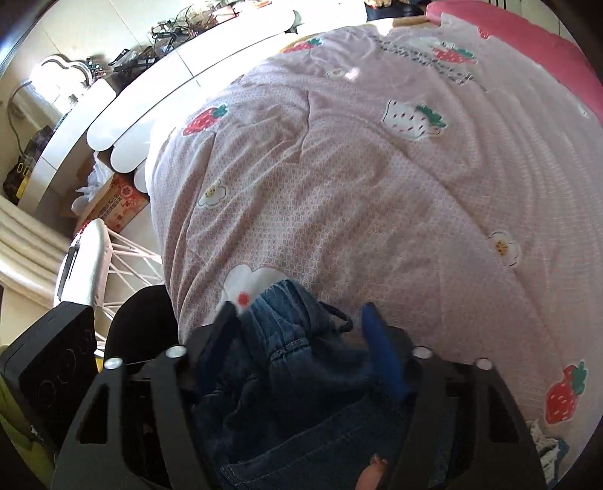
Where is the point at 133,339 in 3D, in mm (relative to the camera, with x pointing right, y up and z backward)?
(-167, -93, -175)

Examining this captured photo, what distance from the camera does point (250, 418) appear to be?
0.095 metres

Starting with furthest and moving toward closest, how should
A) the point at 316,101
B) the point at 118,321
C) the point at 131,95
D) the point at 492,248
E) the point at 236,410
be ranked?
the point at 131,95
the point at 316,101
the point at 118,321
the point at 492,248
the point at 236,410

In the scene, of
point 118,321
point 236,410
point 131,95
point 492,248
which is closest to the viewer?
point 236,410

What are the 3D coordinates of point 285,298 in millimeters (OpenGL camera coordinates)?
(-6, -24, -108)

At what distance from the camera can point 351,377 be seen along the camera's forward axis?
0.086 meters

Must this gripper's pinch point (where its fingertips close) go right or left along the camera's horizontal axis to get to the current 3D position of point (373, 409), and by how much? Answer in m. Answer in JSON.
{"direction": "right", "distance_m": 0.034}

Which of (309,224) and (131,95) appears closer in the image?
(309,224)

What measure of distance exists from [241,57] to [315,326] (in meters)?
1.233

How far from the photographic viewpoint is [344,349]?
0.095 metres

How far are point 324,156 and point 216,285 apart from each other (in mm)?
144

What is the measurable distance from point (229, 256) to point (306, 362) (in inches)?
4.66

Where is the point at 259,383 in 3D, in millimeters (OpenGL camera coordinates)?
(-20, -67, -99)

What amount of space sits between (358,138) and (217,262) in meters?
0.169

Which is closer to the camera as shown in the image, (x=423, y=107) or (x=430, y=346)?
(x=430, y=346)

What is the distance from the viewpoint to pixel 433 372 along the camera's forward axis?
0.061 metres

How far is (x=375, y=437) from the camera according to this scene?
80 mm

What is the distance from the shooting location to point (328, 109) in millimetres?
222

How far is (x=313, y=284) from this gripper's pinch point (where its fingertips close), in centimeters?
2.7

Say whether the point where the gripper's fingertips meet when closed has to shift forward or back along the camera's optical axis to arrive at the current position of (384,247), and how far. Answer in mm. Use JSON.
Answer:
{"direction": "forward", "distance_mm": 21}

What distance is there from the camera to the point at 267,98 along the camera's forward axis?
0.255 m

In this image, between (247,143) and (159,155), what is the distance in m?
0.177

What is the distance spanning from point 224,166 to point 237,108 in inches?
4.26

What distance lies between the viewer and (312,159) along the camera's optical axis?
194 mm

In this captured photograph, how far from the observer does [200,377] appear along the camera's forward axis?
6.8cm

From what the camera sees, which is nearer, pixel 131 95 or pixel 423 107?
pixel 423 107

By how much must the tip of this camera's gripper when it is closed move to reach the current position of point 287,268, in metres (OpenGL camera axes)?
(-0.009, 0.023, -0.030)
